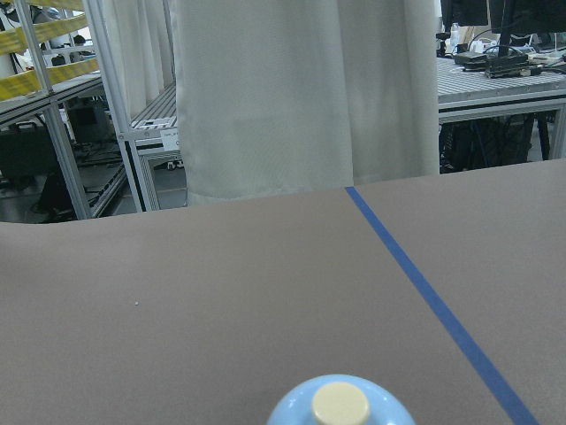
Range to pixel (451, 178) (cm)? Roughly is fine.
Answer:
45 centimetres
please estimate depth for pixel (427, 233)
[cm] Roughly is fine.
Answer:
35 centimetres
Which is at a greater distance from the camera, pixel (156, 282) or pixel (192, 392)?
Answer:
pixel (156, 282)
how far away is pixel (248, 261) from the camera in this shot
[cm] Roughly is fine.
Answer:
33 centimetres
Distance between pixel (192, 392) and pixel (451, 178) please
[cm] Roughly is fine.
Answer:
36 centimetres
Tell me the distance from the viewpoint to pixel (41, 89). [cm] Roughly is fine.
Answer:
187 centimetres
the depth at pixel (307, 350) (cm)? Roughly is fine.
Answer:
24 centimetres
